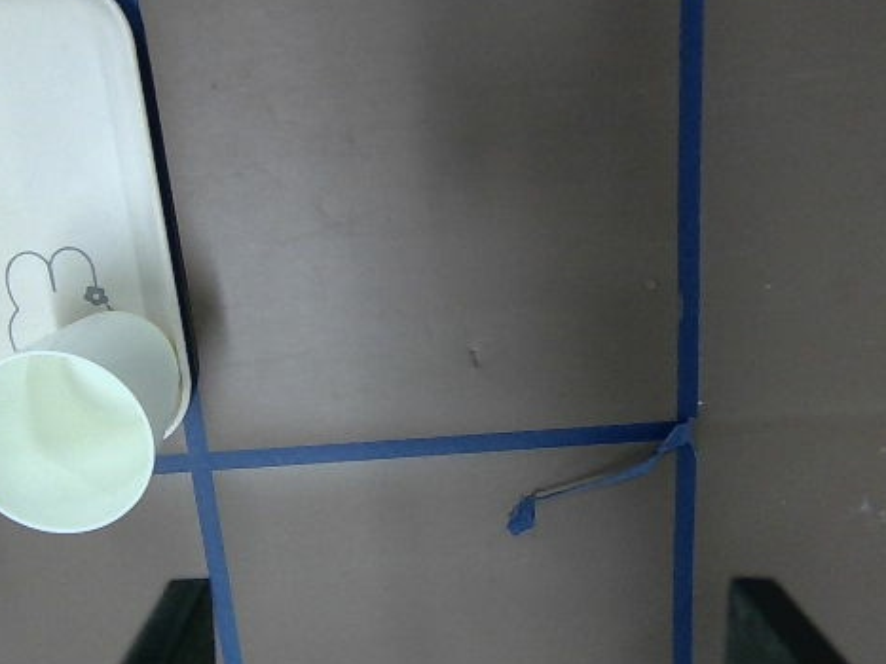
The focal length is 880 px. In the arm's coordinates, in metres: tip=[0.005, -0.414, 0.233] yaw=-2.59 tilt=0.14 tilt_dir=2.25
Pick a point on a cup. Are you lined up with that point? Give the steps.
Cup: at (61, 422)
Spot straight below the gripper: (430, 269)
Gap right in the picture ≈ -0.173 m
Gap up in the picture ≈ -0.065 m
Picture right, in the arm's axes = (cos(yaw), sin(yaw)) = (cos(-2.59), sin(-2.59)) = (-0.852, -0.524)
Picture up, in the arm's axes = (-sin(yaw), cos(yaw)) = (0.524, -0.852)
Move = gap right × picture right + gap up × picture up = -0.173 × (-0.852, -0.524) + (-0.065) × (0.524, -0.852) = (0.113, 0.146) m
New position = tip + move = (0.005, -0.414) + (0.113, 0.146) = (0.118, -0.268) m
Distance to move = √(0.113² + 0.146²) = 0.185 m
Lined up (within 0.02 m)? 0.185 ≥ 0.02, so no
